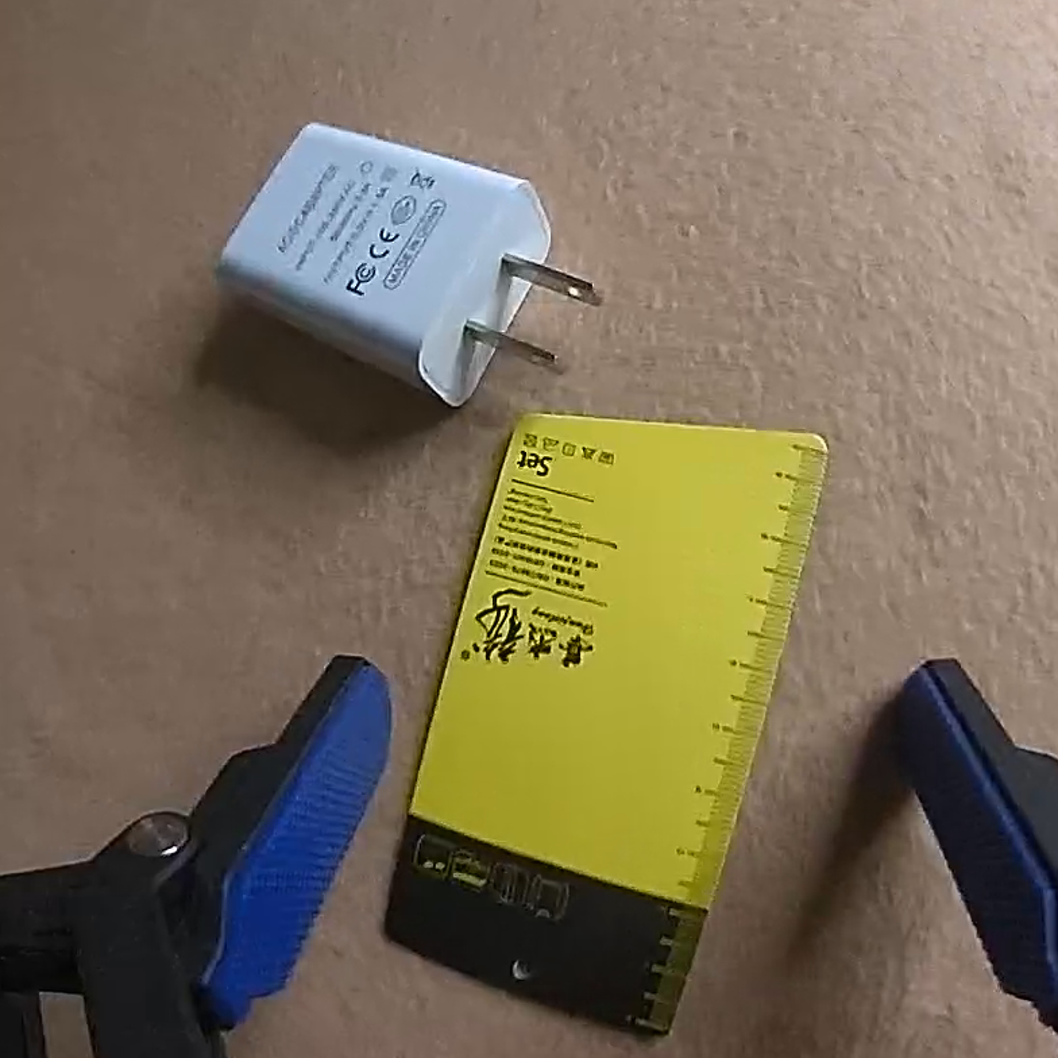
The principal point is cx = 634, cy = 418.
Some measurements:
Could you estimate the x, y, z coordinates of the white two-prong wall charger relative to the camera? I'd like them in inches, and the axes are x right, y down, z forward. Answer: (-1.5, -1.1, 4.7)
